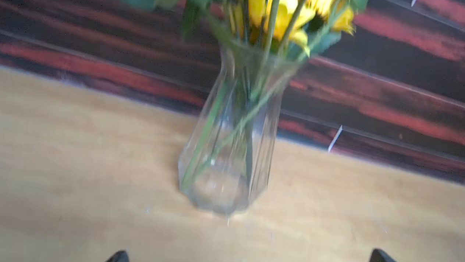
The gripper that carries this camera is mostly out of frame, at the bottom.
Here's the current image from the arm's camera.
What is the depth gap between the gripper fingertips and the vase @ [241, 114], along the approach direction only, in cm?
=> 15 cm
